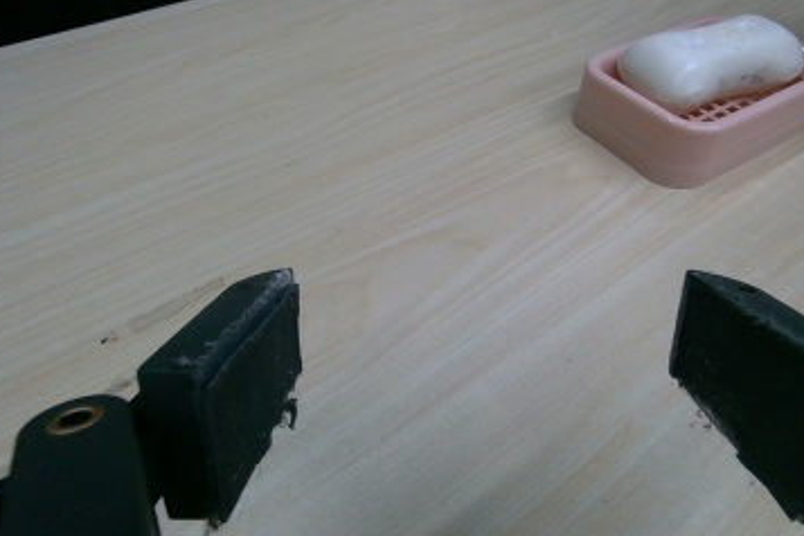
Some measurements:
Prompt: What would a ruler say the white soap bar is, lengthwise? [m] No need to be exact.
Response: 0.09 m.

